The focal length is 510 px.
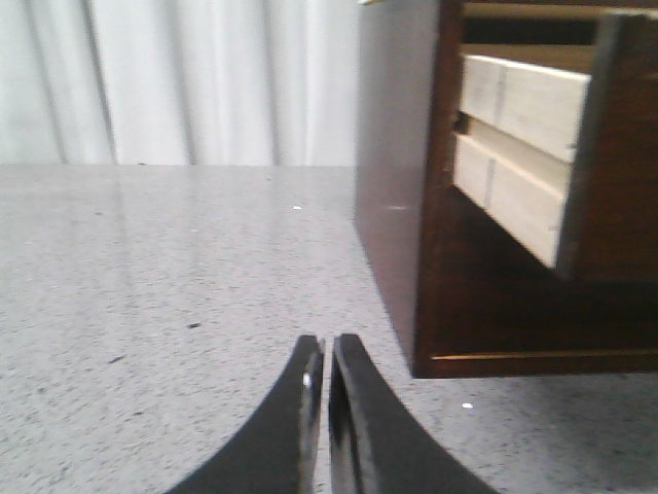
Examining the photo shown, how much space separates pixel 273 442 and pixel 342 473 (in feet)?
0.087

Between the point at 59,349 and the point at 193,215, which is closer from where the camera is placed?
the point at 59,349

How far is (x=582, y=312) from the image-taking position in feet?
0.926

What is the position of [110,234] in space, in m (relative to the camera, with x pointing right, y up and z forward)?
(-0.212, -0.007, 0.492)

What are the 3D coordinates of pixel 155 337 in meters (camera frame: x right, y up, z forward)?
(-0.112, -0.071, 0.327)

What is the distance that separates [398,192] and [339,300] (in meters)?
0.106

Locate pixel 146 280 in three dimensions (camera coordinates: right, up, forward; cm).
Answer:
(-14.4, -4.2, 40.1)

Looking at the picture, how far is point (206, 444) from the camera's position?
242mm

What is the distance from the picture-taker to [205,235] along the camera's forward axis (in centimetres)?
49.3

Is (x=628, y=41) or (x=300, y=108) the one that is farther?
(x=300, y=108)

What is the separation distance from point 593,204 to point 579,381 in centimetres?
18.3

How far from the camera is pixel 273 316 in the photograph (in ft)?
1.154

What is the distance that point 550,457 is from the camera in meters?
0.237

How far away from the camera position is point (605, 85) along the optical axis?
0.446ft

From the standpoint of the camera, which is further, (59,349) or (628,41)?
(59,349)

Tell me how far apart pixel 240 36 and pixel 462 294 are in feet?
1.800

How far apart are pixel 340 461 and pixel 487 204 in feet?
0.481

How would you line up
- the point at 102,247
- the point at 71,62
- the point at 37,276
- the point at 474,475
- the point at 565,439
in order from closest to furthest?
the point at 474,475
the point at 565,439
the point at 37,276
the point at 102,247
the point at 71,62

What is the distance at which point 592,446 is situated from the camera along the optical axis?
245 millimetres

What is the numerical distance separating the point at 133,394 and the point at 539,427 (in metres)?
0.211

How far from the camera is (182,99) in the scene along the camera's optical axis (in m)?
0.723

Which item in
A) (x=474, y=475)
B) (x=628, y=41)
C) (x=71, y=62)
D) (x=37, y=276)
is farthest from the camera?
(x=71, y=62)

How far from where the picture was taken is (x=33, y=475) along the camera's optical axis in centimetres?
22.4
